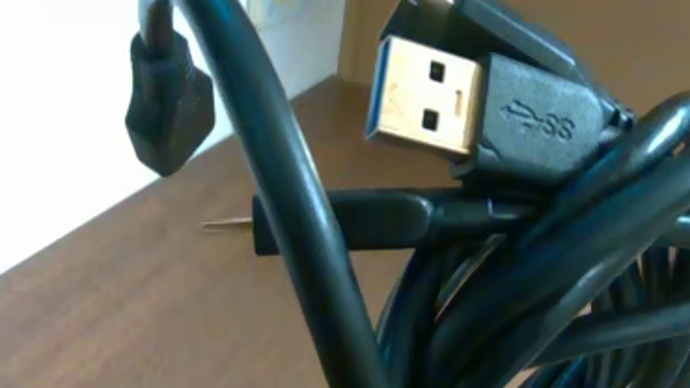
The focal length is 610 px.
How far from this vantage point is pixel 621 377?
0.413 ft

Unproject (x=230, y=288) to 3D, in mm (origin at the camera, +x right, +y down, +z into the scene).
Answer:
(-111, 93, 601)

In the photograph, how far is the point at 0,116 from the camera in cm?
52.8

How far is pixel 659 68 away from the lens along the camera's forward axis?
763 millimetres

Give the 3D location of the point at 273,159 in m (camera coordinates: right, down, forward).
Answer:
(-0.008, -0.004, 0.068)

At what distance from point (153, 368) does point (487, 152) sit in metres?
0.486

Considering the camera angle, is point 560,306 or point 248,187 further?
point 248,187

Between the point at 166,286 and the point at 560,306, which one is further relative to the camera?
the point at 166,286

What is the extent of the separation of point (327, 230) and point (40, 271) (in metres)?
0.598

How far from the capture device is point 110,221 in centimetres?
66.0

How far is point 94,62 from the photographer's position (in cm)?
59.0

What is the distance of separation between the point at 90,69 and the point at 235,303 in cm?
25.3

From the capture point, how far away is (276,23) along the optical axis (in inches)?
31.76

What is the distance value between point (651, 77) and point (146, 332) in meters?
0.679

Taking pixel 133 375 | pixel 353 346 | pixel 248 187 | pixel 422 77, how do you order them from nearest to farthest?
1. pixel 353 346
2. pixel 422 77
3. pixel 133 375
4. pixel 248 187

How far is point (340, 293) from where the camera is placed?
70 millimetres

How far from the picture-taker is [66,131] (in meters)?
0.590
